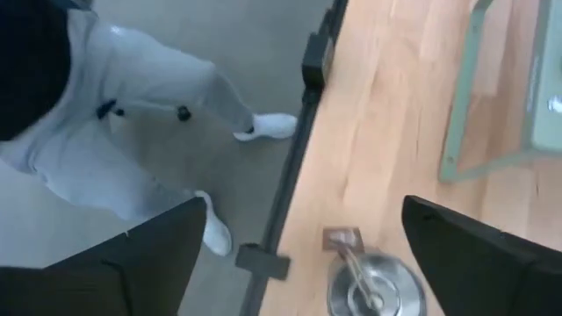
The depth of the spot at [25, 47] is 0.52 m.
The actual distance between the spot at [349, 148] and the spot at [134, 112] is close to 1.38 m.
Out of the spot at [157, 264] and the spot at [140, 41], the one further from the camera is the spot at [140, 41].
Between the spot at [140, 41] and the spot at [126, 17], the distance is 1.15 m.
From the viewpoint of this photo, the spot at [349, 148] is 0.34 m away.
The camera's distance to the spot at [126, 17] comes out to 1.60 m.
